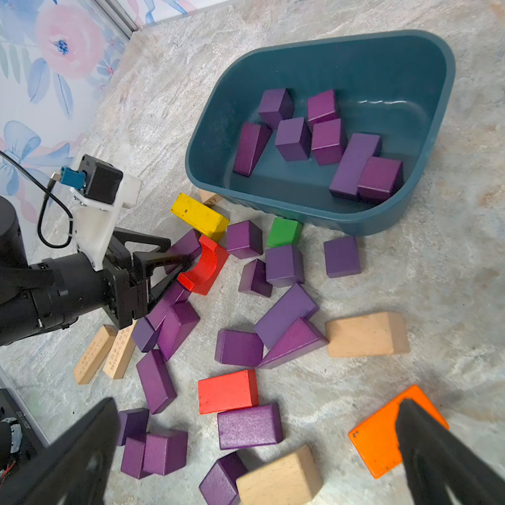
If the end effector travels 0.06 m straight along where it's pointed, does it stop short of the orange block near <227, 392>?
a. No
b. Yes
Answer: b. Yes
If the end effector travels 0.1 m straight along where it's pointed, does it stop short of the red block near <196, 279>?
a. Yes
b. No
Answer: a. Yes
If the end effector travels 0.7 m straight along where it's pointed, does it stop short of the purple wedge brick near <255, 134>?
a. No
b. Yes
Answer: a. No
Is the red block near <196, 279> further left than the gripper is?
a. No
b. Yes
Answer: b. Yes
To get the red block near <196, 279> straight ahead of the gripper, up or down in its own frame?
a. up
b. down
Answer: b. down
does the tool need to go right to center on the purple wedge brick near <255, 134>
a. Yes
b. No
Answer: b. No
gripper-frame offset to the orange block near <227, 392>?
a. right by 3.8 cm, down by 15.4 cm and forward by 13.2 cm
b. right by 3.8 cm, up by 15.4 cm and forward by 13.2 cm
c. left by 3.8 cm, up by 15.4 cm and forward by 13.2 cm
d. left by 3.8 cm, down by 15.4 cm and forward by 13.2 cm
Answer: d. left by 3.8 cm, down by 15.4 cm and forward by 13.2 cm
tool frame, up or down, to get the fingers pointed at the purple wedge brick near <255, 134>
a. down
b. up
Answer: b. up
